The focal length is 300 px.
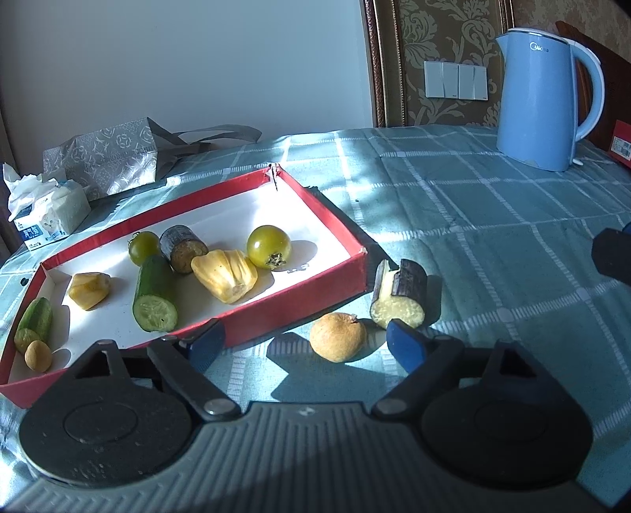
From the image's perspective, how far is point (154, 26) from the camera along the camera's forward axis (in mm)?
518

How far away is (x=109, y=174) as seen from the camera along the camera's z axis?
1.424 ft

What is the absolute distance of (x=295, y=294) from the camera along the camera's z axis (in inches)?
6.84

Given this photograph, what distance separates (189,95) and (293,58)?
0.28m

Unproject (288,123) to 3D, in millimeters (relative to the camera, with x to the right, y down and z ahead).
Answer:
(-43, -320, 692)

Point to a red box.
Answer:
(621,143)

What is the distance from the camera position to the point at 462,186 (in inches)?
12.44

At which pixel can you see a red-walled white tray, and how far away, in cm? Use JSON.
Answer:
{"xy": [323, 221], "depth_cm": 25.1}

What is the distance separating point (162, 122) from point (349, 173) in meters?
0.59

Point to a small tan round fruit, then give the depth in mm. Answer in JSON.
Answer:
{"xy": [337, 336], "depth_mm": 153}

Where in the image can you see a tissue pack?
(47, 215)

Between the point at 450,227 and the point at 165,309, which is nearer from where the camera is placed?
the point at 165,309

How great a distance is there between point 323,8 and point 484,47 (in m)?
0.40

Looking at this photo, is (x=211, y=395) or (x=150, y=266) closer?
(x=211, y=395)

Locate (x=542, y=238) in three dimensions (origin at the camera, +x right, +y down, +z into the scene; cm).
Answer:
(23.3, -1.2, 22.0)

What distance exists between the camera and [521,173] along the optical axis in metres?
0.34

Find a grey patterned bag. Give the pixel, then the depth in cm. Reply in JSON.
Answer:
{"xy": [102, 158], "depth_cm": 42.7}

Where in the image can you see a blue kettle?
(546, 95)

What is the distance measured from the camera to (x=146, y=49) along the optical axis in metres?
0.55

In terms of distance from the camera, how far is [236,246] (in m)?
0.27

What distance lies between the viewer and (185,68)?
59.8 centimetres

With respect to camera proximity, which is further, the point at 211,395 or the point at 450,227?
the point at 450,227

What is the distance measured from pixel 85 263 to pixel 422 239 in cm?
35.9
